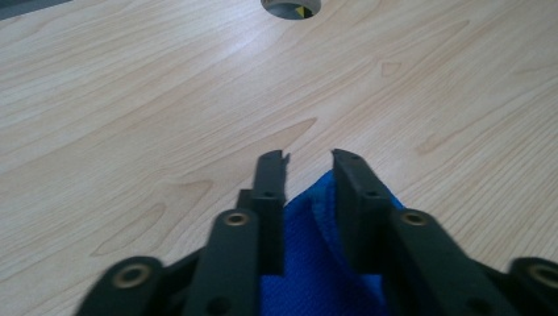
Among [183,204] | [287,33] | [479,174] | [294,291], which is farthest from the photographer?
[287,33]

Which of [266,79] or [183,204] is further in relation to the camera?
[266,79]

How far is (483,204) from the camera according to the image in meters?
0.153

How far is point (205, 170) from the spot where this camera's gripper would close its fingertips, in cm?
6.2

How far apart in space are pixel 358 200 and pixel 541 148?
6.86 inches

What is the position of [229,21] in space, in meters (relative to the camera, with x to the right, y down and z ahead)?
(-0.036, -0.102, 0.213)

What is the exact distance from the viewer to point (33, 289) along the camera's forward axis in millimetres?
118

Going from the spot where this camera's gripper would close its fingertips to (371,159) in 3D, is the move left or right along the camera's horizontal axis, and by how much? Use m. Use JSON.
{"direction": "right", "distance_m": 0.043}

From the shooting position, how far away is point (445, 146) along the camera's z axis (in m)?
0.170

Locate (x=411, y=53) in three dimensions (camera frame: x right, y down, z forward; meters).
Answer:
(0.099, -0.077, 0.211)

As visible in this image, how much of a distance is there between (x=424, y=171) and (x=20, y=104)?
0.769ft

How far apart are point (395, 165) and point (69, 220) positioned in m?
0.169

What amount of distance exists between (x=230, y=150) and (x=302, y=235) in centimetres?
6.6

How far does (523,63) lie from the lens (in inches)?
8.43

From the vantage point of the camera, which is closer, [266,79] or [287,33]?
[266,79]

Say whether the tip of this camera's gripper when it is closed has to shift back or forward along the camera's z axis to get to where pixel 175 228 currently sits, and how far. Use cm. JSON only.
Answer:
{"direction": "forward", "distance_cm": 2.2}

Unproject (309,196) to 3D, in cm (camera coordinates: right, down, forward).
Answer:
(1.4, 1.7, 12.3)

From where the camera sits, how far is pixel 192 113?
0.553 feet

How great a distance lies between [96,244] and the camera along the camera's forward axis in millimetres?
129

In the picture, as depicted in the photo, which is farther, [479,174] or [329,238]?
[479,174]

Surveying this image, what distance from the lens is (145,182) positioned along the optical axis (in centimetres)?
14.5

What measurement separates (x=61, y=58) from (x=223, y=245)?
0.195 m

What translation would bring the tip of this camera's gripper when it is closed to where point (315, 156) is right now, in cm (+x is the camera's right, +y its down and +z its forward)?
(1.0, -0.7, 4.8)

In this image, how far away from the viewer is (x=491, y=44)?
0.223m

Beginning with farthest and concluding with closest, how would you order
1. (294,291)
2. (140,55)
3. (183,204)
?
(140,55), (183,204), (294,291)

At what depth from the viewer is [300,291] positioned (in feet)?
0.322

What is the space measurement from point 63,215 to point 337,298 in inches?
5.08
